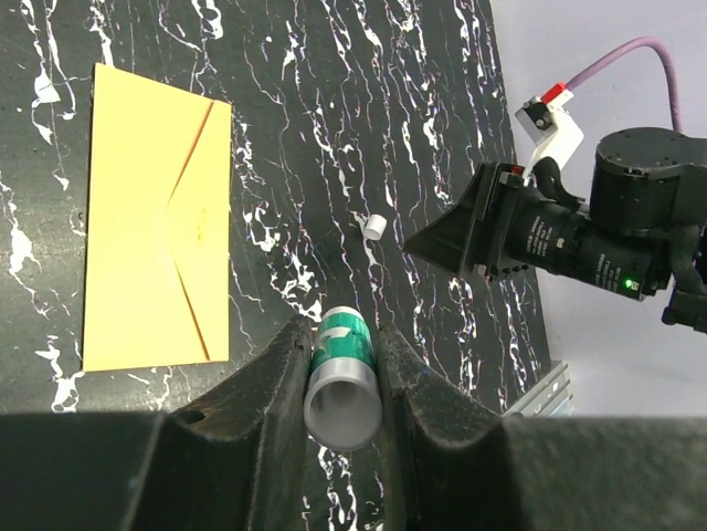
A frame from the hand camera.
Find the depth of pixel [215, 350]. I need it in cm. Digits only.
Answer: 38.9
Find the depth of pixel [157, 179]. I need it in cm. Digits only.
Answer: 36.5
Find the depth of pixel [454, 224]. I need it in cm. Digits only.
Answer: 42.2
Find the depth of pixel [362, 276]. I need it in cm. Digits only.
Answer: 52.0
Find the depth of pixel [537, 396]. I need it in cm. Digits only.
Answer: 79.0
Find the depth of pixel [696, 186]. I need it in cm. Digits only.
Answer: 29.2
